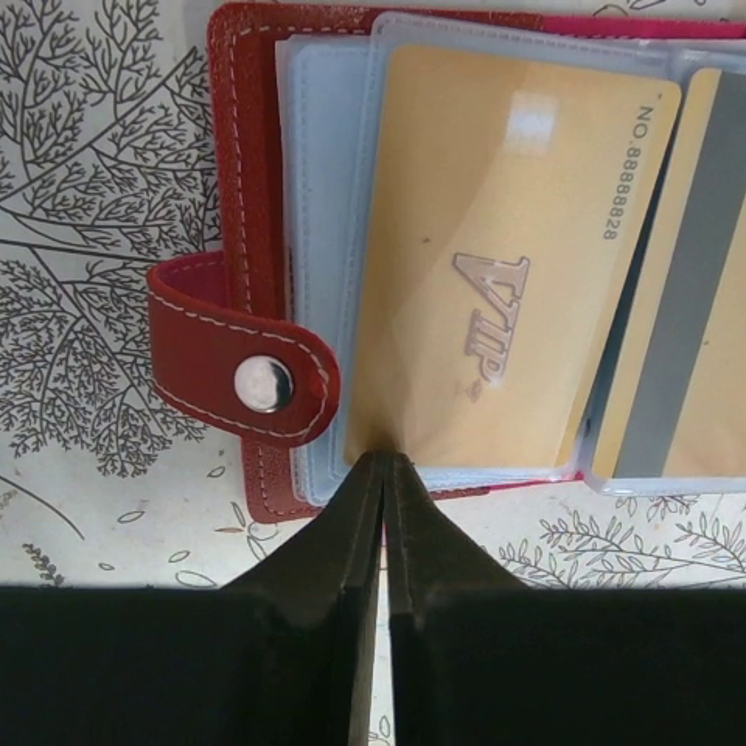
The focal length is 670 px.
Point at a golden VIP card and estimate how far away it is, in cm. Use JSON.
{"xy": [521, 140], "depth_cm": 11.7}
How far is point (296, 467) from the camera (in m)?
0.146
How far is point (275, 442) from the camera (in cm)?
11.0
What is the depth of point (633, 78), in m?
0.115
